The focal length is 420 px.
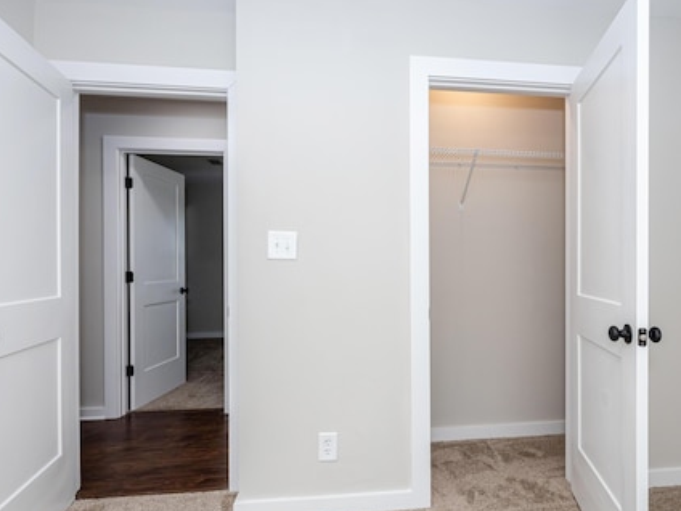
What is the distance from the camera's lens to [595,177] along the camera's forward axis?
5.25 ft

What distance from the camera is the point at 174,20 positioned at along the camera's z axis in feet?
7.25

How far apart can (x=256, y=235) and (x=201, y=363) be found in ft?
11.7

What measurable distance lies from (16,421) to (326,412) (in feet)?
3.77

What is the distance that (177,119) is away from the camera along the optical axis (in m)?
3.30

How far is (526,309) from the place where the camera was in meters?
2.60

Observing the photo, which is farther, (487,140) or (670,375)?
(487,140)

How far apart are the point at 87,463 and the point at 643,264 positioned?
2.97m

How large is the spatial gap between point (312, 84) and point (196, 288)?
551 cm

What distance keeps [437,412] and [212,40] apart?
7.86 ft

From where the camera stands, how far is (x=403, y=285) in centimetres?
189

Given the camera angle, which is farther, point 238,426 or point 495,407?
point 495,407

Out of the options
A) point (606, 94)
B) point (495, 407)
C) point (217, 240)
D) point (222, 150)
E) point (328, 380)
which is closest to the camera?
point (606, 94)

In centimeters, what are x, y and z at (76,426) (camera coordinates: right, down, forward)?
(-124, 83, 215)

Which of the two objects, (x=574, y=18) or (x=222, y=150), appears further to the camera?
(x=222, y=150)

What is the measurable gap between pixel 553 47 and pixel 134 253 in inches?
126

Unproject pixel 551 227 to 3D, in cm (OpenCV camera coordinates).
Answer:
(138, -18, 259)

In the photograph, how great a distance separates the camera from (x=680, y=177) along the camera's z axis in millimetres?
1923

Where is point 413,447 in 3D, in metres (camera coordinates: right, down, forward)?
(0.34, 0.88, 1.83)

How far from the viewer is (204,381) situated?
4.23 meters

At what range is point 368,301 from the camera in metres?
1.89

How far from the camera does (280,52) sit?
1.93 m

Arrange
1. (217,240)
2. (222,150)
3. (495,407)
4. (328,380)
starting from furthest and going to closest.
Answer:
1. (217,240)
2. (222,150)
3. (495,407)
4. (328,380)
